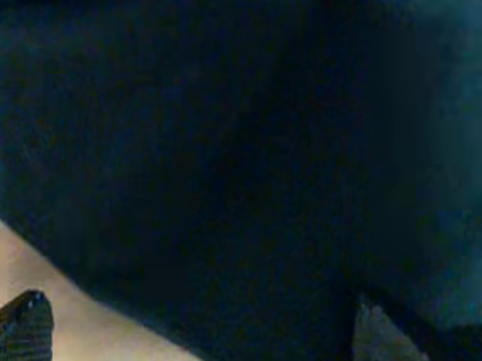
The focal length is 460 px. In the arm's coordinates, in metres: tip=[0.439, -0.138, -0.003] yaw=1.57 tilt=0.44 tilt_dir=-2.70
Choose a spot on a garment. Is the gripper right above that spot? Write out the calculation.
Garment: pixel (279, 97)
Going straight down, the gripper lands at: (194, 299)
Error right in the image ~ 0.018 m
Error up in the image ~ 0.044 m
Image right, in the arm's axes = (cos(yaw), sin(yaw)) = (cos(1.57), sin(1.57)) = (0.001, 1.000)
Image up, in the arm's axes = (-sin(yaw), cos(yaw)) = (-1.000, 0.001)
Move = error right * image right + error up * image up = 0.018 * (0.001, 1.000) + 0.044 * (-1.000, 0.001) = (-0.044, 0.018) m
Target = tip + move = (0.439, -0.138) + (-0.044, 0.018) = (0.395, -0.120) m
Length of the move = sqrt((-0.044)**2 + 0.018**2) = 0.048 m
Lined up (within 0.02 m)? 0.048 >= 0.02, so no
